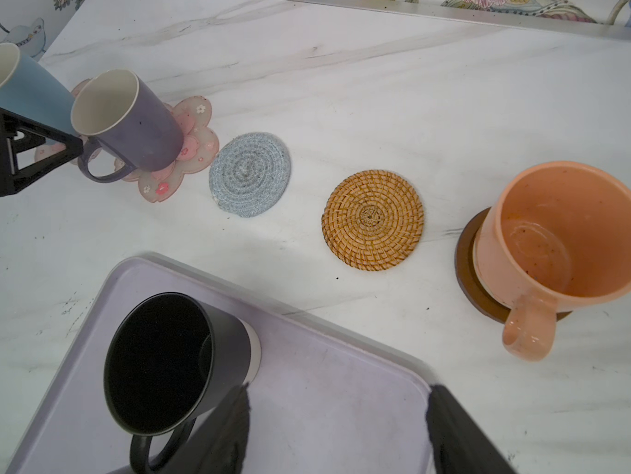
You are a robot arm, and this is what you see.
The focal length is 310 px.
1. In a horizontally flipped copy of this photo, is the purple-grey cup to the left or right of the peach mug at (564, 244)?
Right.
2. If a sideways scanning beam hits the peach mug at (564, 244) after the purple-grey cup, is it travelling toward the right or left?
Right.
